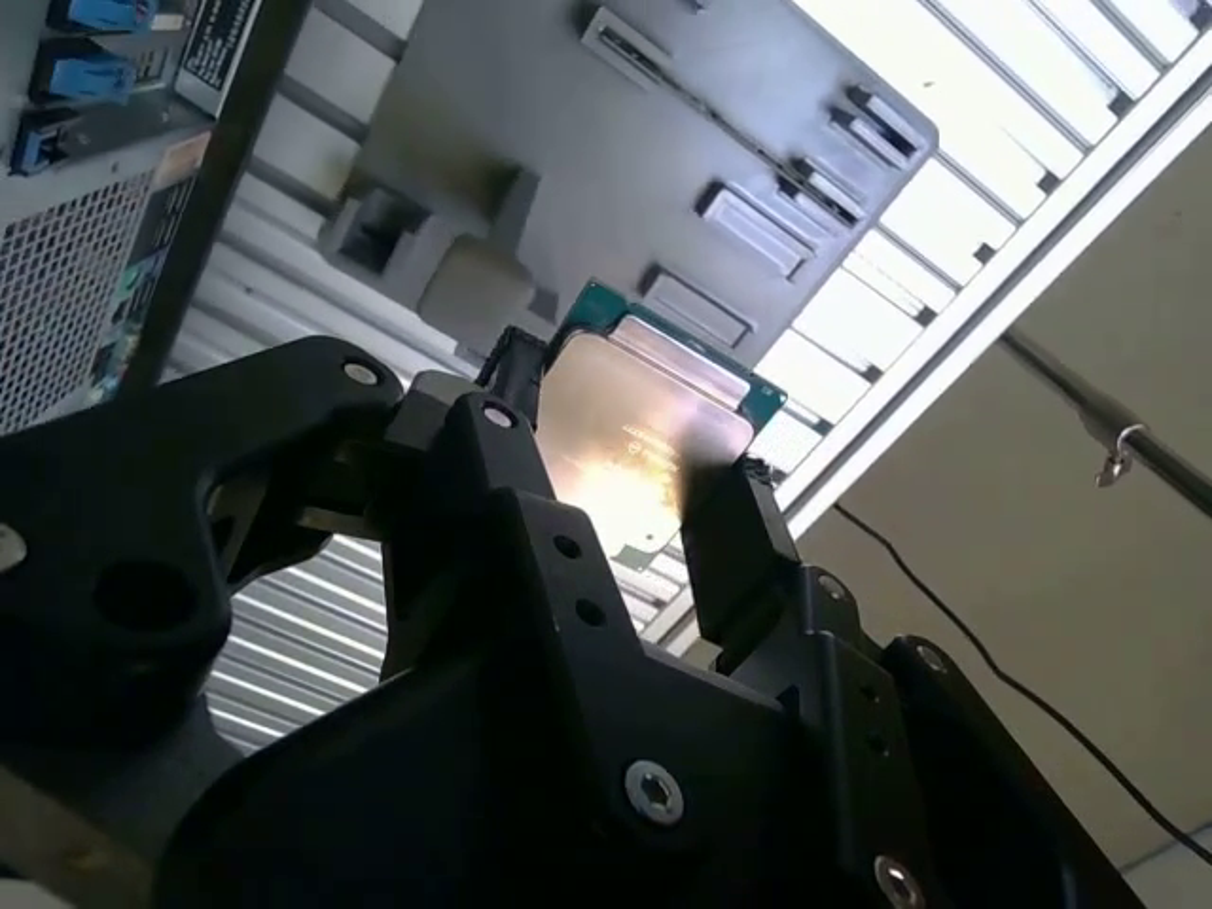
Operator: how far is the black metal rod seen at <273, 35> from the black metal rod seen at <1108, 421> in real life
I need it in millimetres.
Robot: 573
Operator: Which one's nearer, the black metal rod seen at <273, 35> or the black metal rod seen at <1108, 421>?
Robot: black metal rod seen at <273, 35>
